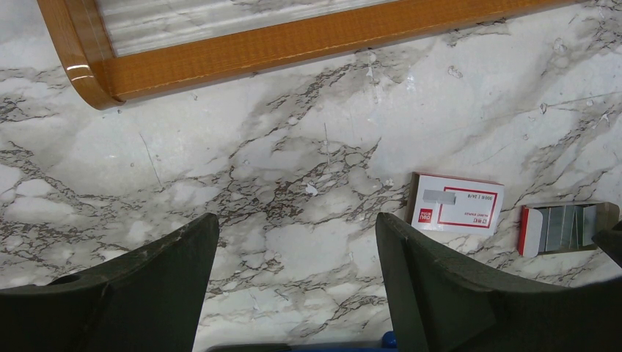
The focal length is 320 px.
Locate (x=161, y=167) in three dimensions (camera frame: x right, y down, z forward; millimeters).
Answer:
(-94, -7, 194)

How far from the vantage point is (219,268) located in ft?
0.693

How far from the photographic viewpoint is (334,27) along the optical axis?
6.92 inches

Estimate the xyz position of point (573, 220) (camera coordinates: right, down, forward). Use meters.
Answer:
(0.205, 0.032, 0.248)

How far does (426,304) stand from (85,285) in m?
0.083

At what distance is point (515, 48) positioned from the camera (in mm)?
223

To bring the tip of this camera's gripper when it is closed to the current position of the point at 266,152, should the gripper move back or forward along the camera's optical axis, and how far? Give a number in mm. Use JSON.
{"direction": "forward", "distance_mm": 55}

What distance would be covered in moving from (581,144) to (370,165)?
0.175 meters

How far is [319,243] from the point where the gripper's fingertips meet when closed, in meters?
0.077

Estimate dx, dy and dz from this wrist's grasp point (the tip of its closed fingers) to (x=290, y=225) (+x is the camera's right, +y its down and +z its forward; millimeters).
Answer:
(-8, 12, 66)

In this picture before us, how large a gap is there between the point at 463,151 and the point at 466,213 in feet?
0.148

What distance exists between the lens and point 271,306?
0.223m

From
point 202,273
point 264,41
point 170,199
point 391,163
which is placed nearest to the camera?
point 202,273

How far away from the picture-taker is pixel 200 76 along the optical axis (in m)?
0.166

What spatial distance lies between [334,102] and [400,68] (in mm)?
50

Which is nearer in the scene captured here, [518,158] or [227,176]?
[227,176]

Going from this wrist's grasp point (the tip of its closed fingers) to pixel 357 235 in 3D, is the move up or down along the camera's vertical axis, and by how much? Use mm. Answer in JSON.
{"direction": "down", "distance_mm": 21}

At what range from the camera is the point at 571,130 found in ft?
0.798

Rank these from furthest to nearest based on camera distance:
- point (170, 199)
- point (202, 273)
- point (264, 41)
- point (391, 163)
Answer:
point (391, 163)
point (170, 199)
point (264, 41)
point (202, 273)

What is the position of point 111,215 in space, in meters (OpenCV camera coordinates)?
(-0.124, 0.022, 0.194)

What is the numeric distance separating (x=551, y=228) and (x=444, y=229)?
0.313 feet

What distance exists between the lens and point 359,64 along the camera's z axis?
0.205 m

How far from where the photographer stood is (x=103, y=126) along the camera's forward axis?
0.606 feet

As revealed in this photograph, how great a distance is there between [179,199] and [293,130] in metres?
0.084

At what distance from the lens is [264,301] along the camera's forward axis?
0.725 feet

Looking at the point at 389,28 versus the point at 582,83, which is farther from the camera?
the point at 582,83
